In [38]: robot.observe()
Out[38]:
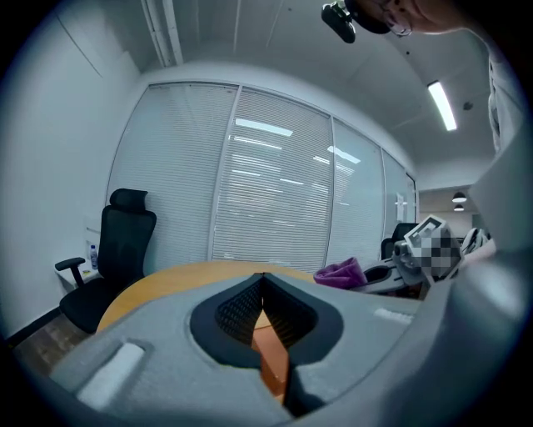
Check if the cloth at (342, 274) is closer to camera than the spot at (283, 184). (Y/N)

Y

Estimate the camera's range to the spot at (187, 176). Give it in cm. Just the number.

94.1

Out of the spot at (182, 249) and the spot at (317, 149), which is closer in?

spot at (182, 249)

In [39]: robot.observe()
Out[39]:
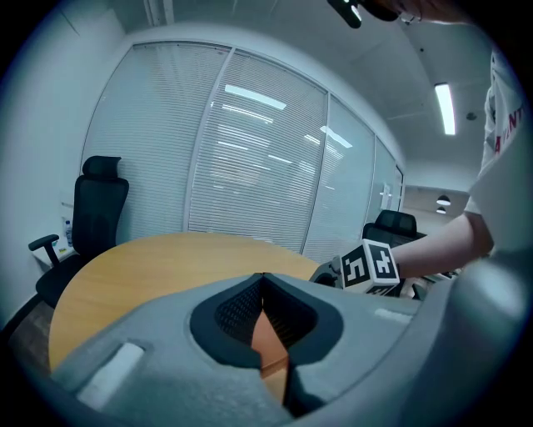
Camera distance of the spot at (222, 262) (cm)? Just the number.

51.6

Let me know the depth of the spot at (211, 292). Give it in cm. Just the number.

7.1

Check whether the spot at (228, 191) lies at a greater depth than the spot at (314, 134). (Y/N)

N

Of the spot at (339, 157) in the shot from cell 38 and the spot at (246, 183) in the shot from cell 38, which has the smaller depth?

spot at (246, 183) in the shot from cell 38

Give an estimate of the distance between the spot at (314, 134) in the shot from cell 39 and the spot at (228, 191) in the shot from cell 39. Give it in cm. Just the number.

102.0

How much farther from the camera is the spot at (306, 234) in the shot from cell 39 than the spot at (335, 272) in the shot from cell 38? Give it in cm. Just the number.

110.3

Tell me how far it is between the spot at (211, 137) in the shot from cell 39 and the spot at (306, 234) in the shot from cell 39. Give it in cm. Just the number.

124.3

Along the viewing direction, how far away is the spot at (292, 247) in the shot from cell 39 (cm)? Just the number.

125.0

